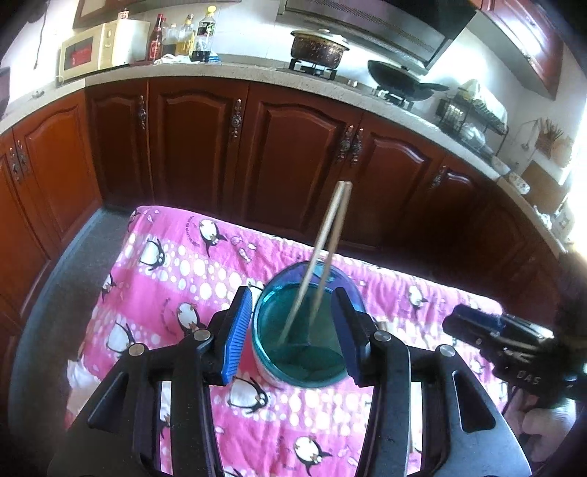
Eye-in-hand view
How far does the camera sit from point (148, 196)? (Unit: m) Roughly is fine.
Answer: Roughly 0.93m.
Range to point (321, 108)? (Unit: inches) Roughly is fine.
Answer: It's about 26in away.
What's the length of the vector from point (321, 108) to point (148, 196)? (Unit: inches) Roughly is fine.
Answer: Straight line: 34in.
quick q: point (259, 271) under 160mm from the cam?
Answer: No.
